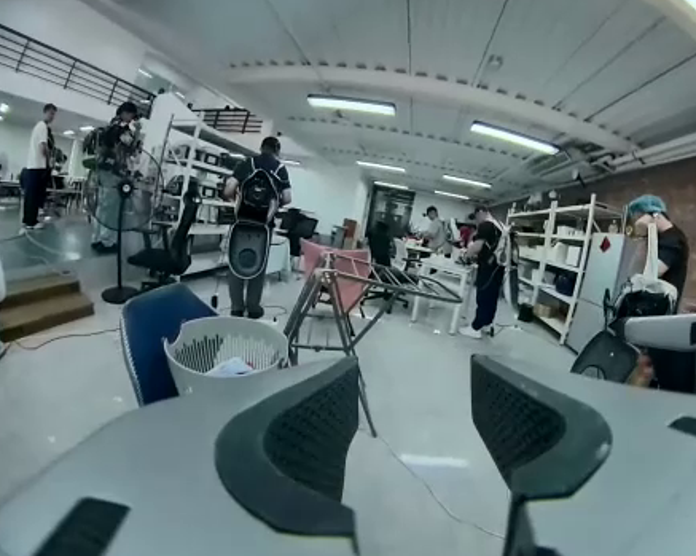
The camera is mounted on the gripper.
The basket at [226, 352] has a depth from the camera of 0.85 m.
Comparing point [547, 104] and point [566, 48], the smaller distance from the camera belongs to point [566, 48].
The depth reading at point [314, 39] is 1.83 m.
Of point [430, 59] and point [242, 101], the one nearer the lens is point [430, 59].
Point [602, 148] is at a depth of 1.73 m.
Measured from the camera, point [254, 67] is 2.56 m away.
